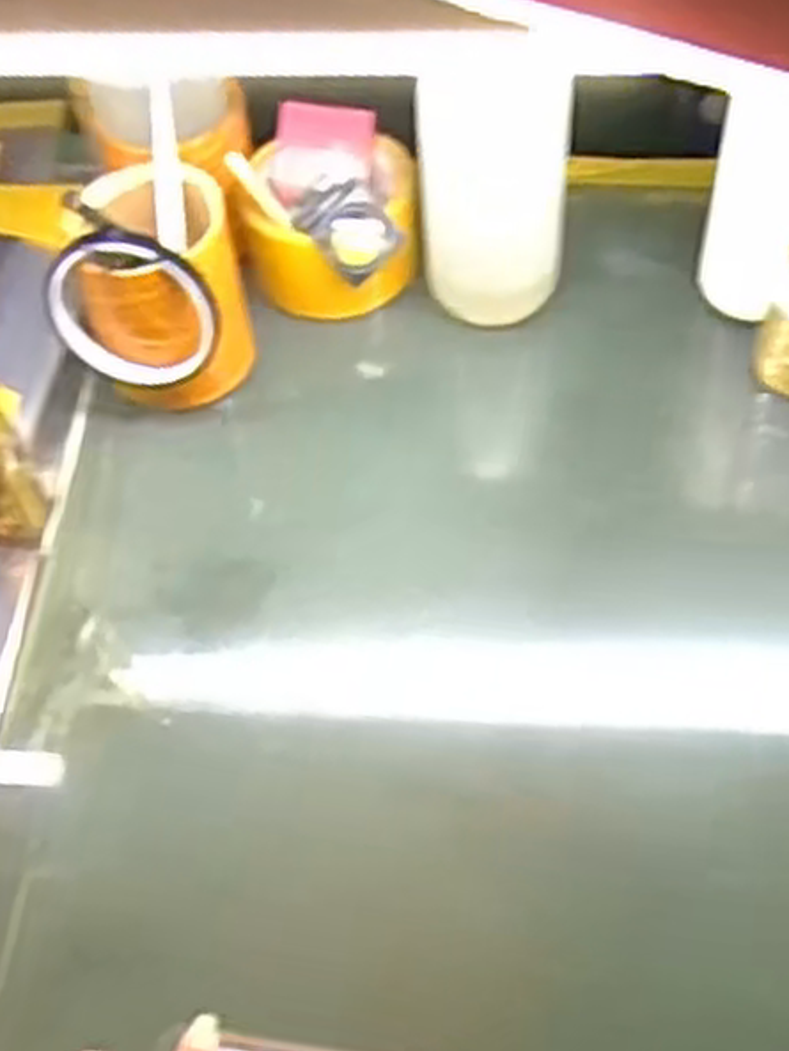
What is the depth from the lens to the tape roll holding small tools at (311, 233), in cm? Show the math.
Edge pixels: (330, 107), (330, 322)
True span across the view ≈ 12.2 cm
Span in pixels = 322 − 107 = 215 px
Focal length ≈ 1280 px
Depth = focal length × true span ÷ span in pixels = 1280 × 12.2 ÷ 215 = 72.6 cm
